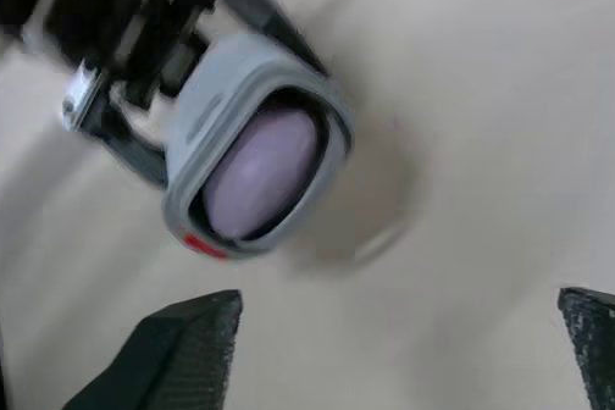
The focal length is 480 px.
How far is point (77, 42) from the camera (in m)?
0.183
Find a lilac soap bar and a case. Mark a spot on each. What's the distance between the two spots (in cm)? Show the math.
Lilac soap bar: at (264, 172), depth ≈ 14.6 cm
Case: at (214, 122), depth ≈ 14.2 cm
Gap across the image ≈ 2.0 cm
Depth gap = 14.6 - 14.2 = 0.4 cm
Distance = sqrt(gap across the image^2 + depth gap^2) = sqrt(2.0^2 + 0.4^2) = 2.0 cm
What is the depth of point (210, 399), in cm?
8.1
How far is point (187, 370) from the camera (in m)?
0.070
